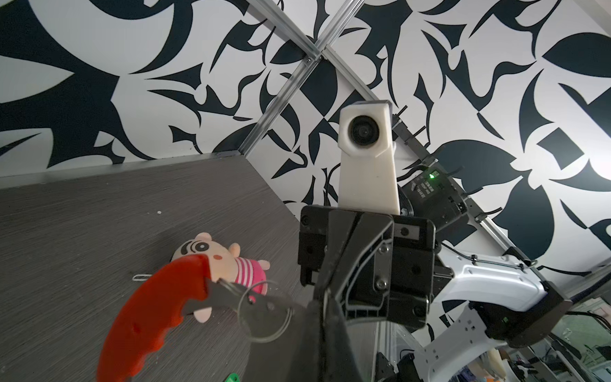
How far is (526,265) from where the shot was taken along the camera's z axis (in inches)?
13.34

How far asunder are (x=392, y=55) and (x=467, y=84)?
0.230 meters

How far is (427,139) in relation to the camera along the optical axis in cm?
69.5

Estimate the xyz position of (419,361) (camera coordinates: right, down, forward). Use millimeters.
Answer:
(248, 343, 497)

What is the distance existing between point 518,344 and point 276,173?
2.517ft

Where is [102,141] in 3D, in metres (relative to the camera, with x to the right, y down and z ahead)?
(-0.382, -0.089, 0.465)

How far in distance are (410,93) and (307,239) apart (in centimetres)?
67.0

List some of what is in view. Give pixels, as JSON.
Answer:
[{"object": "silver ring", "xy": [265, 311]}]

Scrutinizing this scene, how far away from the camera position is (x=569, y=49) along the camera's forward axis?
533mm

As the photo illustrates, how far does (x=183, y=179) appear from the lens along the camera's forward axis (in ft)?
1.963

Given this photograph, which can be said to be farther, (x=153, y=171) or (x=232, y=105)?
(x=232, y=105)

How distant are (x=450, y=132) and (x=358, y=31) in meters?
0.410

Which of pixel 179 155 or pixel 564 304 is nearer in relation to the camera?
pixel 564 304

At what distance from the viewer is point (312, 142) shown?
830mm

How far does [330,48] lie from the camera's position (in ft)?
2.390

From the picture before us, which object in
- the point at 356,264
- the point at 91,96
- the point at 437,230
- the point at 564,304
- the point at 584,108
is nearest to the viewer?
the point at 356,264

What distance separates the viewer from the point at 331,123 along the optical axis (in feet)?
2.594

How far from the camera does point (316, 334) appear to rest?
74 mm
